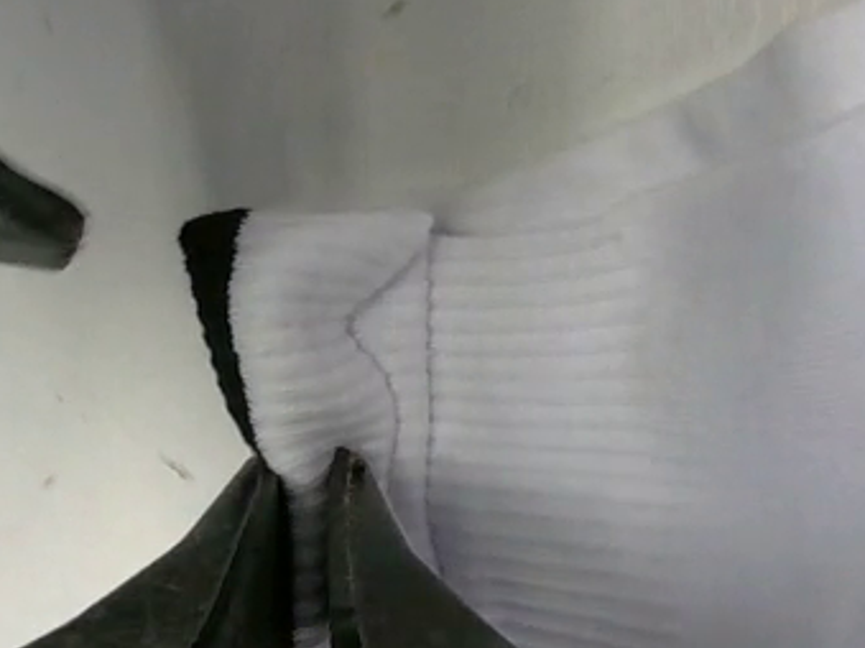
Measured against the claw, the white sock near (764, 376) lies right.
